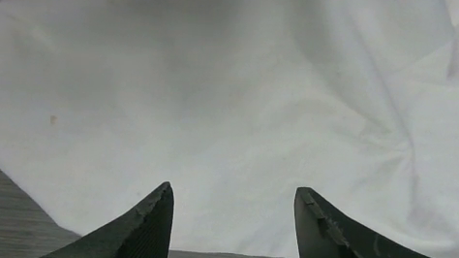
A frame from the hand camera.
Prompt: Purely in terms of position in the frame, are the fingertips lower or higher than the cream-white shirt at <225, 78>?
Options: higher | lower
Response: lower

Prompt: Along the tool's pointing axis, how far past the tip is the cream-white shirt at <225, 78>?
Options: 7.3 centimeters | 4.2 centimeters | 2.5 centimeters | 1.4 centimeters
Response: 7.3 centimeters

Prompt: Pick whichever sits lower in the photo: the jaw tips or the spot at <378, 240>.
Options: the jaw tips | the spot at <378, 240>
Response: the spot at <378, 240>

